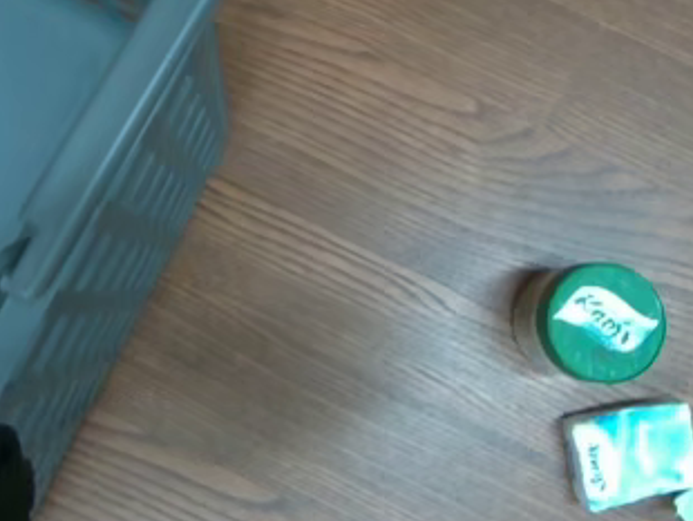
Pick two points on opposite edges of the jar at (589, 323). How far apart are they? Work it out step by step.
Actual span ~ 6.2 cm
Endpoints: (589, 264), (589, 381)
Apparent span = 381 - 264 = 117 px
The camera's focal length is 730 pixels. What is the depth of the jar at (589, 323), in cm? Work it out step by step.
Depth = focal length * actual span / apparent span = 730 * 6.2 / 117 = 38.7 cm
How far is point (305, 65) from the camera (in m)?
0.491
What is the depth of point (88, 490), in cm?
44.6
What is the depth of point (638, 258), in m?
0.483
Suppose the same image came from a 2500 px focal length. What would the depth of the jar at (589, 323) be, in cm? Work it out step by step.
Depth = focal length * actual span / apparent span = 2500 * 6.2 / 117 = 132.5 cm
